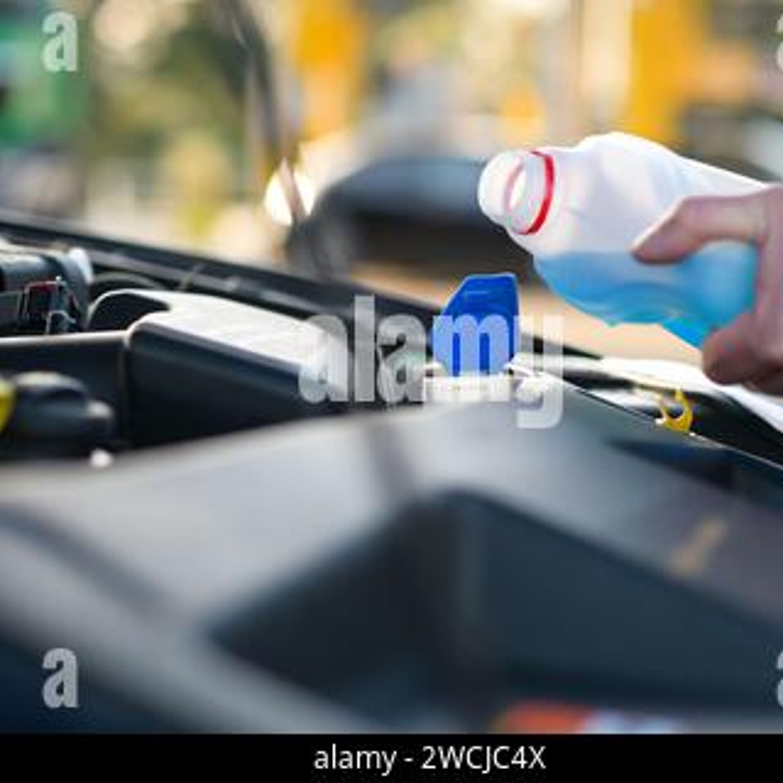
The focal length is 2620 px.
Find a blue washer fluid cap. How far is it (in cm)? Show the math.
Position in the image: (478, 326)
Edges: (453, 373), (505, 275)
Span in the image = √((505 - 453)² + (373 - 275)²) = 111 px
Actual span ≈ 5.6 cm
Depth = focal length · actual span / span in the image = 2620 · 5.6 / 111 = 132.2 cm
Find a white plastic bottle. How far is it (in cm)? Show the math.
Position in the image: (610, 221)
Edges: (488, 165), (752, 299)
Span in the image = √((752 - 488)² + (299 - 165)²) = 296 px
Actual span ≈ 15.4 cm
Depth = focal length · actual span / span in the image = 2620 · 15.4 / 296 = 136.3 cm
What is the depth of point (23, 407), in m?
1.171
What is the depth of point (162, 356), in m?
1.300
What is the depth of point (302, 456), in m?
1.083
